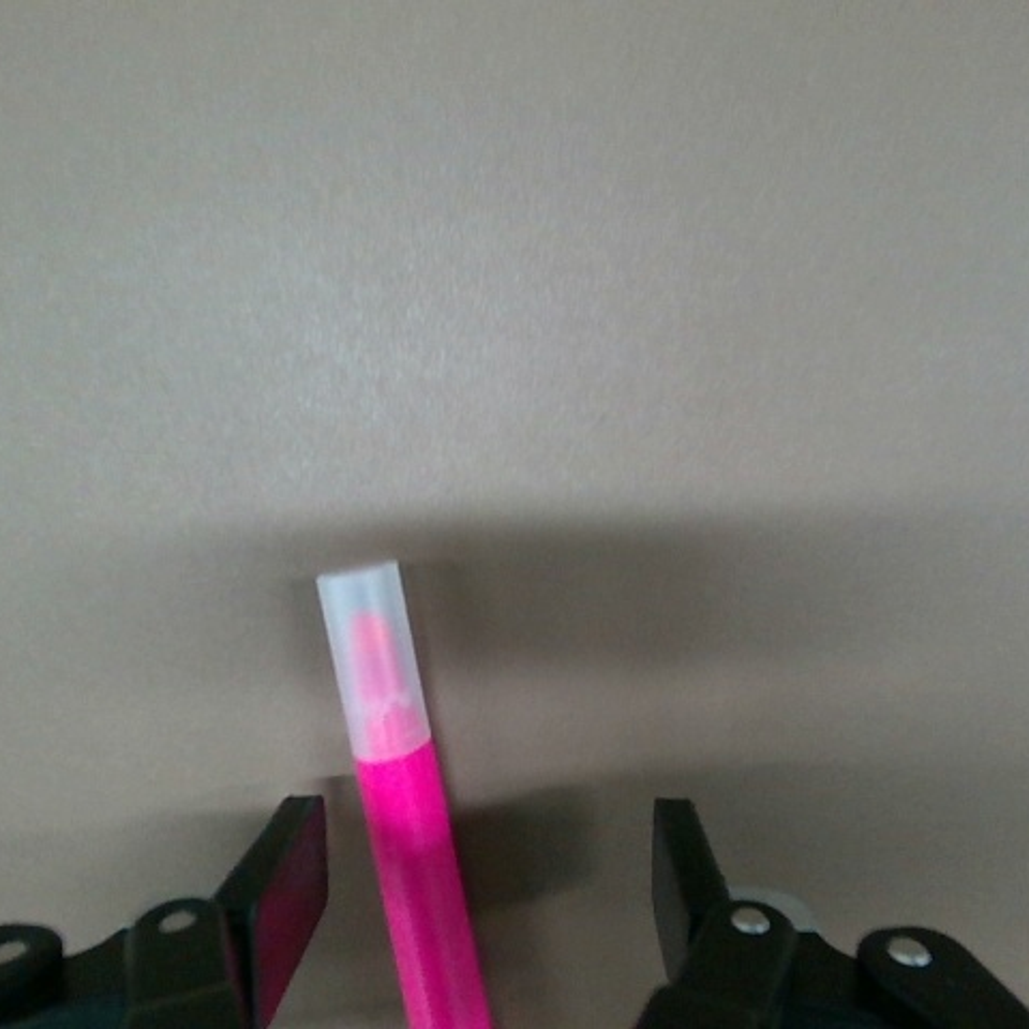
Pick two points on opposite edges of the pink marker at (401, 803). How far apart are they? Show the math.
Real size ~ 1.6 cm
Edge pixels: (363, 811), (444, 794)
Size in the image = sqrt((444 - 363)**2 + (811 - 794)**2) = 83 px
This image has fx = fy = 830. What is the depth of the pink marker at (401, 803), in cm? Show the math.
Depth = focal length * real size / size in the image = 830 * 1.6 / 83 = 16.0 cm
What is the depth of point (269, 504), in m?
0.158
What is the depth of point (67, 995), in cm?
10.4
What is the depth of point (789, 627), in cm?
16.5
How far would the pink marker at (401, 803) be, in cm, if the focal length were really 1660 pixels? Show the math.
Depth = focal length * real size / size in the image = 1660 * 1.6 / 83 = 32.0 cm
